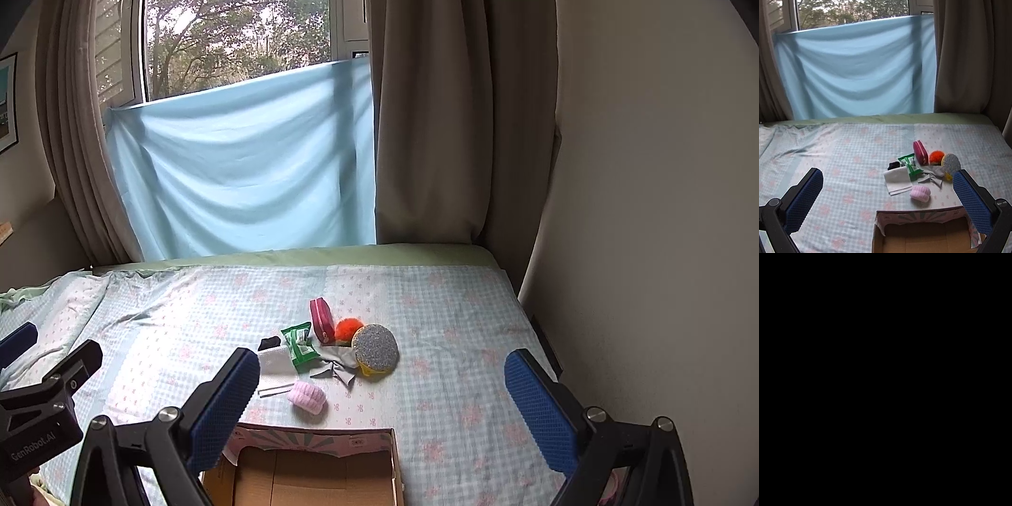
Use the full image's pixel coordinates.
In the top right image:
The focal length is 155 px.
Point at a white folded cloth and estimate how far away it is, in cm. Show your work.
Pixel: (897, 181)
Endpoints: (885, 184), (909, 177)
Size in the image = sqrt((909 - 885)**2 + (184 - 177)**2) = 25 px
Physical size ~ 10.1 cm
Depth = focal length * physical size / size in the image = 155 * 10.1 / 25 = 62.6 cm
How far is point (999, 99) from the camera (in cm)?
83.4
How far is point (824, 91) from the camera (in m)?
1.159
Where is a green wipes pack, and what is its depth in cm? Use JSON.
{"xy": [910, 166], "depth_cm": 61.8}
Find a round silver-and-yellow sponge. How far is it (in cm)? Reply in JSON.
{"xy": [951, 165], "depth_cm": 58.9}
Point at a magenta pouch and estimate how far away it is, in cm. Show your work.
Pixel: (920, 152)
Endpoints: (917, 140), (924, 165)
Size in the image = sqrt((924 - 917)**2 + (165 - 140)**2) = 26 px
Physical size ~ 11.5 cm
Depth = focal length * physical size / size in the image = 155 * 11.5 / 26 = 68.6 cm
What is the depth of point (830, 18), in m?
0.838
